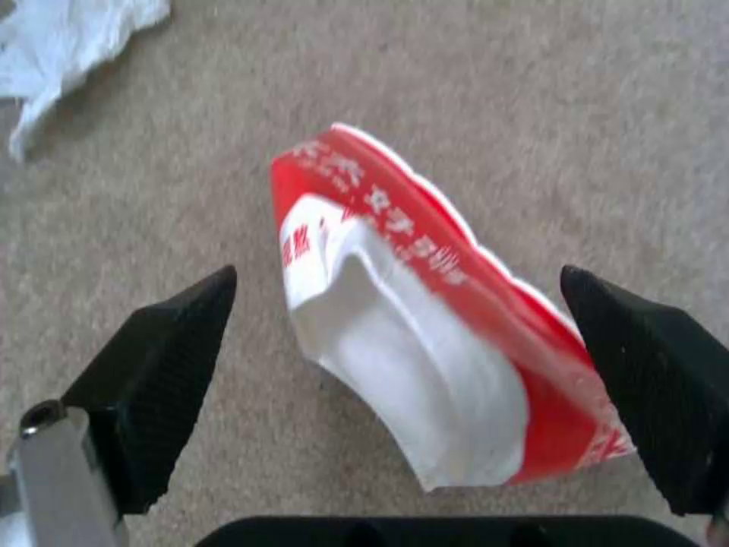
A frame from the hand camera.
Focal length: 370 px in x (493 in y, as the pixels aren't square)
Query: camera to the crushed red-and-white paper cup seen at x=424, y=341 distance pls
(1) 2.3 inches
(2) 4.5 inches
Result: (2)
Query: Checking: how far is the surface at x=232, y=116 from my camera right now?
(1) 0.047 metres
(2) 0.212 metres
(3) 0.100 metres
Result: (2)
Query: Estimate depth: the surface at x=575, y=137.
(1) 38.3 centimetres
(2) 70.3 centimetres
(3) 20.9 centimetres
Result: (3)
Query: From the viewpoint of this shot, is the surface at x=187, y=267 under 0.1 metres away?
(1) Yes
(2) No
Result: (2)
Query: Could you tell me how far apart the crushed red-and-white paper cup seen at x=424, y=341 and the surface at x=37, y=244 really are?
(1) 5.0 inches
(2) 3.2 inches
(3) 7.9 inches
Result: (3)
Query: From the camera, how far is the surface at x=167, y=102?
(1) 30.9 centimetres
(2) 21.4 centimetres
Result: (2)
